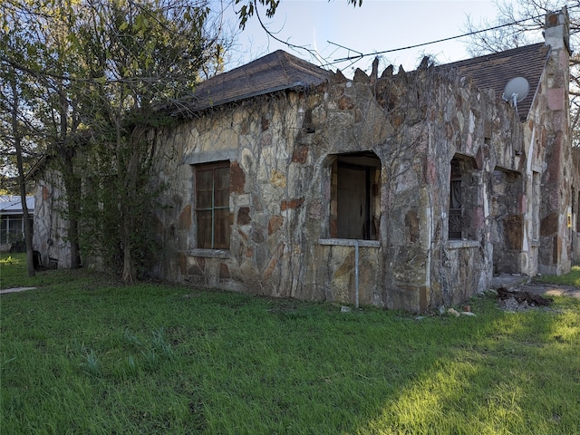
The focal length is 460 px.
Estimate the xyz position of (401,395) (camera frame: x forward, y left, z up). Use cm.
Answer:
(317, -77, -124)

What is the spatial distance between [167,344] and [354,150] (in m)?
3.75

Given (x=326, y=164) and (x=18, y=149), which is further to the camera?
(x=18, y=149)

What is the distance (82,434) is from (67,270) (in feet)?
30.9

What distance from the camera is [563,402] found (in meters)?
3.05

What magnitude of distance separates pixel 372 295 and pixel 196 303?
2520mm

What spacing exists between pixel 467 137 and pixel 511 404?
4758 millimetres

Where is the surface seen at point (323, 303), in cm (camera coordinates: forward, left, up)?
(664, -49, -125)

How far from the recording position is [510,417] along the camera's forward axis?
285 cm

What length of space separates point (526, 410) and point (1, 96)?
883 centimetres

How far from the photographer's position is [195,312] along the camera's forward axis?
598 centimetres

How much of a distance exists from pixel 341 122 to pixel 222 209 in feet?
9.30

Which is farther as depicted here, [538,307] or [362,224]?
[362,224]

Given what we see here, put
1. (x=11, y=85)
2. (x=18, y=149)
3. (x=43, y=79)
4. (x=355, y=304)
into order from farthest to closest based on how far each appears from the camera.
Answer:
(x=18, y=149), (x=11, y=85), (x=355, y=304), (x=43, y=79)

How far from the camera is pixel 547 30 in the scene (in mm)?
10961

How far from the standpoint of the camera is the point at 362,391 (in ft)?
10.6

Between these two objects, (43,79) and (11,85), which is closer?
(43,79)

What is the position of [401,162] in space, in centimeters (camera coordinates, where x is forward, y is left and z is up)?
(609, -148, 73)

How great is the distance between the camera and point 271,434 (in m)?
2.67

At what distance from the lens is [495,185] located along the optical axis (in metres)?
9.69

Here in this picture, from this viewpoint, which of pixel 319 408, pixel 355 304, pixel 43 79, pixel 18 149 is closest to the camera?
pixel 319 408

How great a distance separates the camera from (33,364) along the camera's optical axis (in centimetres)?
381

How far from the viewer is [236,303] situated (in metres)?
6.68
